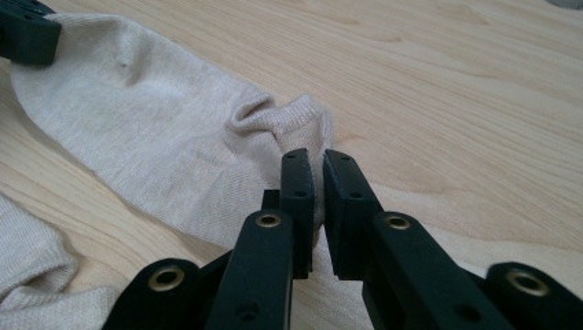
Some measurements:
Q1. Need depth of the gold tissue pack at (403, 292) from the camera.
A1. Not in the image.

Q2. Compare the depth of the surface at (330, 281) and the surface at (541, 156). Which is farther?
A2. The surface at (541, 156).

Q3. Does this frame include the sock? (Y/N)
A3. Y.

